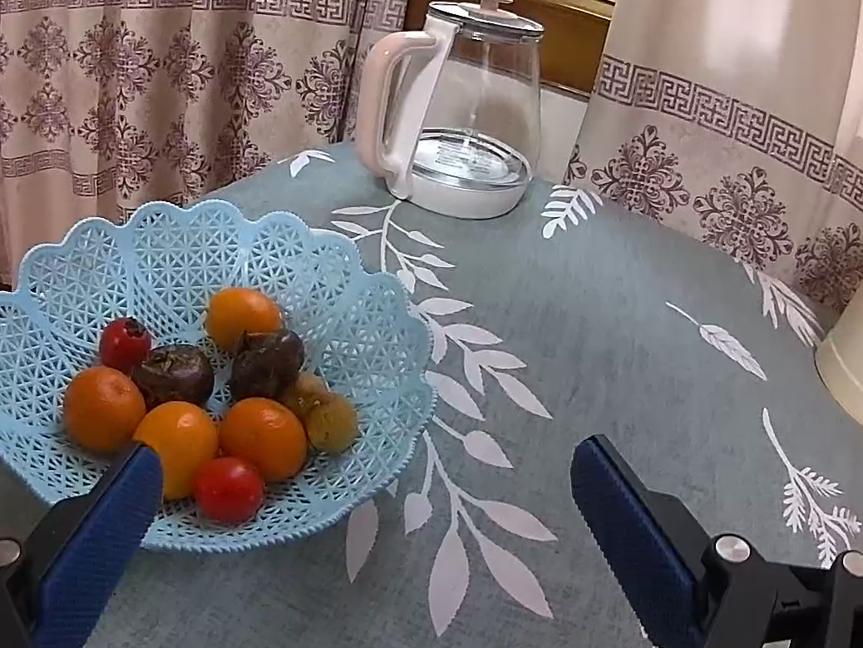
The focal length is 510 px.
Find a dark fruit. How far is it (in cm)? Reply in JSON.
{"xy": [268, 362], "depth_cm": 22.9}
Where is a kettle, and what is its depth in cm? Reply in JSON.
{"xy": [447, 125], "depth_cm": 44.5}
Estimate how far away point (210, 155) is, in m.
0.773
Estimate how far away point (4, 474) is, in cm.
18.2
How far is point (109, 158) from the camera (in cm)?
95.0
